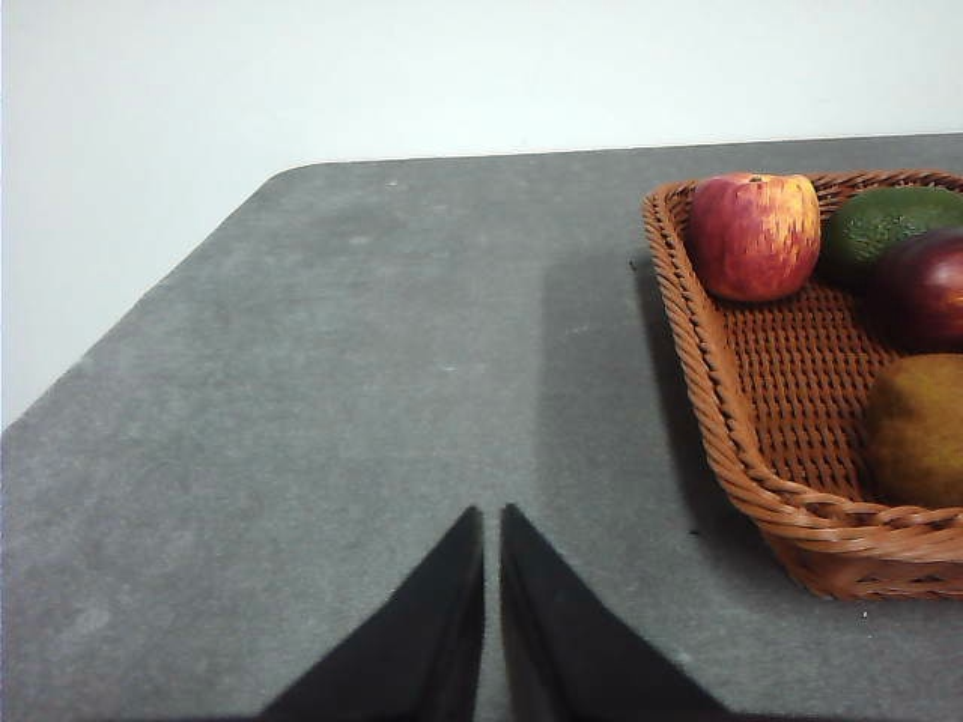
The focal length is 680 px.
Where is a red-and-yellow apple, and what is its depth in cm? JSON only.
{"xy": [754, 221], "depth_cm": 35.3}
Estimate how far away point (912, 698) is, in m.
0.209
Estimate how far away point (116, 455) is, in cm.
33.5
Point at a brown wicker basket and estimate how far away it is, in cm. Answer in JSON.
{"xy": [780, 372], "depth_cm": 33.6}
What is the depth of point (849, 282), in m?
0.384
